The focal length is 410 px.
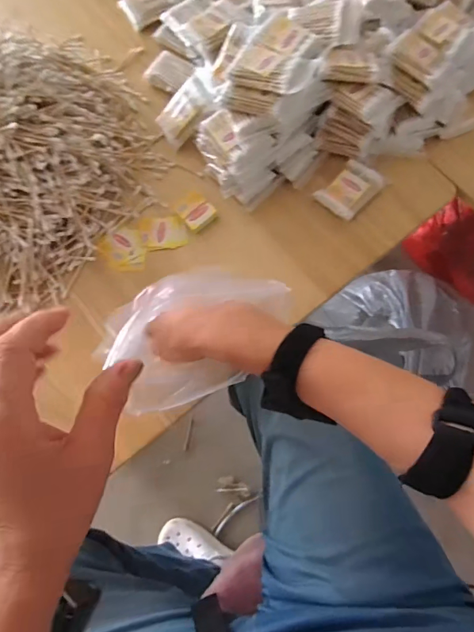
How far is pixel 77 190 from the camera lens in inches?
19.98

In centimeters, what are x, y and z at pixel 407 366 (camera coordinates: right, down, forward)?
(30.8, 9.1, 71.5)

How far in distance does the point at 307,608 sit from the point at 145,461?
2.051 ft

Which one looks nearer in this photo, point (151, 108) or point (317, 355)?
point (317, 355)

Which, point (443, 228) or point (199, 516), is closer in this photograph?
point (199, 516)

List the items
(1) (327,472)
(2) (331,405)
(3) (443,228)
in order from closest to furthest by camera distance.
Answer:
(2) (331,405), (1) (327,472), (3) (443,228)

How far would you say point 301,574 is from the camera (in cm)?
39.1

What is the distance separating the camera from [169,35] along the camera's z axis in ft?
2.014

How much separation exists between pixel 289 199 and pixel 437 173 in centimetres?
20.5

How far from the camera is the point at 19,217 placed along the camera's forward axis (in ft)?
1.632

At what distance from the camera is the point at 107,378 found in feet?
0.802

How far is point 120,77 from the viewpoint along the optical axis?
60.5 cm

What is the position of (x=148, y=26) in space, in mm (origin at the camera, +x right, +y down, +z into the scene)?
(-129, -425, 641)

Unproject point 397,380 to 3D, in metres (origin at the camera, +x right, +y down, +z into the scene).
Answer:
(0.108, 0.044, 0.266)

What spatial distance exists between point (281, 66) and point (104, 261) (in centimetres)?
30.0

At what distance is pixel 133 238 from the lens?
1.749 ft

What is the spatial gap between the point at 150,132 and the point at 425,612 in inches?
25.11

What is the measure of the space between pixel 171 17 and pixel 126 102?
13.7cm

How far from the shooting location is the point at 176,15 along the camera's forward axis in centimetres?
60.8

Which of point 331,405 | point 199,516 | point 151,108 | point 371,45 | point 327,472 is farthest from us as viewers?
point 199,516

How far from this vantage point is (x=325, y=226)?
523 millimetres

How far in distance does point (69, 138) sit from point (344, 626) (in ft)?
1.923

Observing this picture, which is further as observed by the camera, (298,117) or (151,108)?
(151,108)
